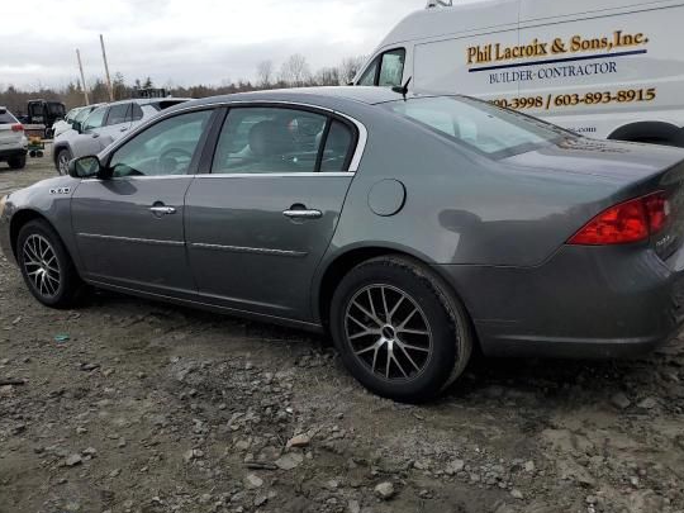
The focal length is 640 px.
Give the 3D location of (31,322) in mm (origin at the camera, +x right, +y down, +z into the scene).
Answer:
(-2156, 457, 4481)

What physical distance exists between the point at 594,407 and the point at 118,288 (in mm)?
2989

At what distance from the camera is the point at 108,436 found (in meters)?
2.91

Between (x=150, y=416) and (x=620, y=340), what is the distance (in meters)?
2.14

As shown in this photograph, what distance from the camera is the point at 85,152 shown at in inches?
547

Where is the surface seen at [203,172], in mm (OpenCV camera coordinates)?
(-788, -476, 3657)

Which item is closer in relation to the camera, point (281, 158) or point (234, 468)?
point (234, 468)

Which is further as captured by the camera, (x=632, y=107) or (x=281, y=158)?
(x=632, y=107)

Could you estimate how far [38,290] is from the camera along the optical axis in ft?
15.7

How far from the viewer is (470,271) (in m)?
2.66

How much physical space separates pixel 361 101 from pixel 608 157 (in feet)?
4.00

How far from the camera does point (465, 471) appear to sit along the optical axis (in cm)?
249

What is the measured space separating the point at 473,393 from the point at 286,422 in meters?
0.90

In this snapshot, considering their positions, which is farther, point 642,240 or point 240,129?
point 240,129

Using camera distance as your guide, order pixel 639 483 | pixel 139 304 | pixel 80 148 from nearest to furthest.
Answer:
pixel 639 483 → pixel 139 304 → pixel 80 148

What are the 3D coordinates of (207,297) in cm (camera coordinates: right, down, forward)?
(-78, 23, 370)

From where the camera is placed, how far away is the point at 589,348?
2.56 metres

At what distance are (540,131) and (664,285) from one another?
1.30 m

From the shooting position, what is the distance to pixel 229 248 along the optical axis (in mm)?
3447

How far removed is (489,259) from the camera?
8.58 ft

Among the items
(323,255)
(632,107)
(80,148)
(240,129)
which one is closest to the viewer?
(323,255)

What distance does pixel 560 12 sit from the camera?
6.73 m

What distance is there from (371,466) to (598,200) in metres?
1.37
